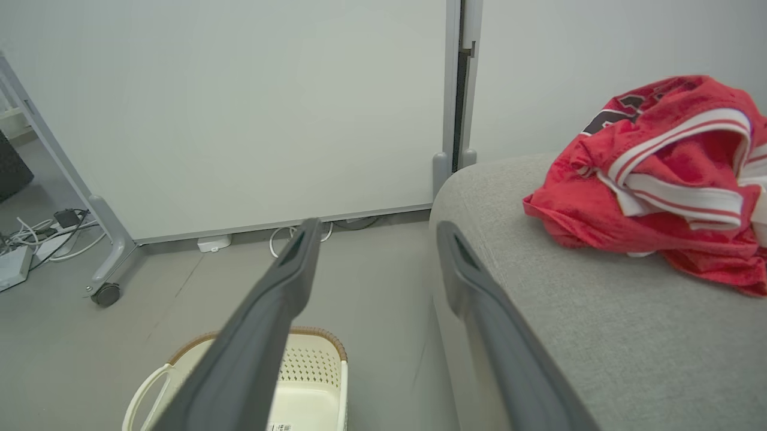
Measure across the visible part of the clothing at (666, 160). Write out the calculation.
True size ≈ 15.3 cm
Opposite edges: (642, 255), (689, 75)
Size in pixels = sqrt((689 - 642)^2 + (255 - 75)^2) = 186 px
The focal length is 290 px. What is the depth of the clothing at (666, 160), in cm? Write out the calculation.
Distance = focal length * true size / size in pixels = 290 * 15.3 / 186 = 23.9 cm
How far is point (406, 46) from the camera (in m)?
0.638
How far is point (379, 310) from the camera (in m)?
0.687
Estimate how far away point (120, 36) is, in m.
0.575
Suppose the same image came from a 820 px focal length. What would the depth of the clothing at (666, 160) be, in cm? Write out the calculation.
Distance = focal length * true size / size in pixels = 820 * 15.3 / 186 = 67.5 cm
